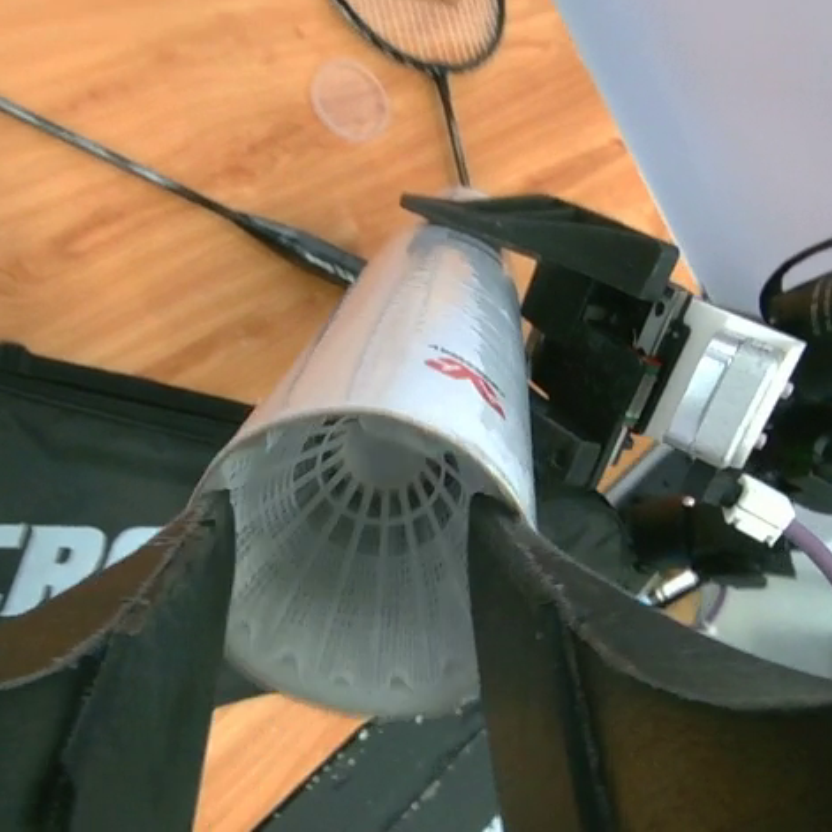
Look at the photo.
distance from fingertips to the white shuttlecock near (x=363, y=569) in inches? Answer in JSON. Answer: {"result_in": 1}
